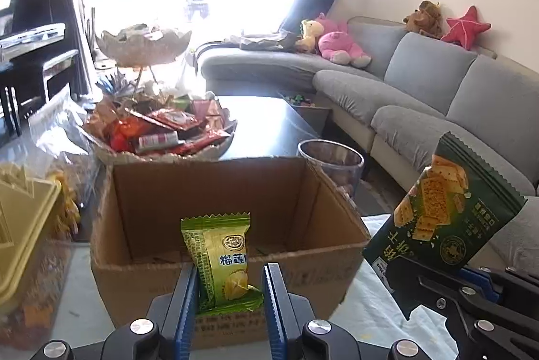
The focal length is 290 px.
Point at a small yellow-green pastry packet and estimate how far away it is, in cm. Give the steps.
Location: (215, 242)
Edge pixels: (214, 215), (229, 312)
Span in pixels = √((229 - 214)² + (312 - 215)²) = 98 px
Physical span ≈ 4.3 cm
Depth = focal length · physical span / span in pixels = 290 · 4.3 / 98 = 12.7 cm
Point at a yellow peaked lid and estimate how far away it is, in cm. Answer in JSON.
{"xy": [6, 207], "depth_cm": 24.5}
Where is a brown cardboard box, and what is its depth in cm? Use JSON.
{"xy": [306, 229], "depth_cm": 36.4}
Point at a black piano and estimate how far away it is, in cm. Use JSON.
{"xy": [0, 56], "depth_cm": 101.6}
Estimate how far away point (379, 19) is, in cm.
204.1
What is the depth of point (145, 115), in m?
0.54
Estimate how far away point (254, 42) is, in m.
1.87
